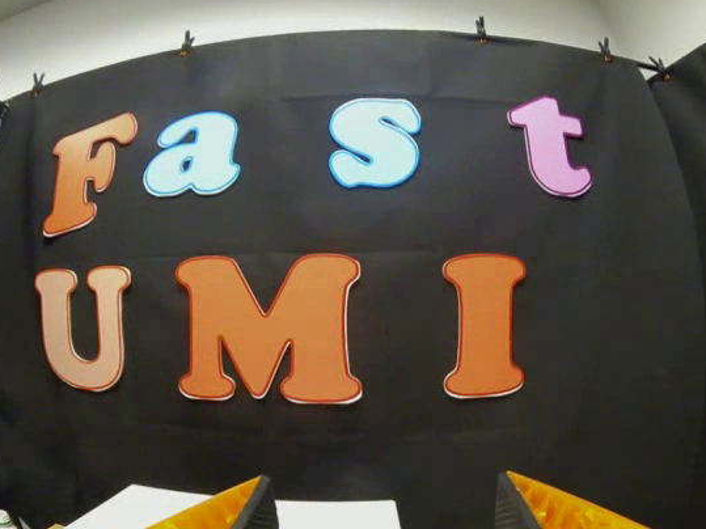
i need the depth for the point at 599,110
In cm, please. 84.6 centimetres
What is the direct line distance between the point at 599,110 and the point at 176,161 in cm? 96.5 centimetres
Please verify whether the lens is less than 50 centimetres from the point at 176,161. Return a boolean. False
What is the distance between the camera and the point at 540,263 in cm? 74.6 centimetres
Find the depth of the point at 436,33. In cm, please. 90.3 centimetres
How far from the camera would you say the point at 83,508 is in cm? 69.1 centimetres
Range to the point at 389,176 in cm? 80.0 centimetres
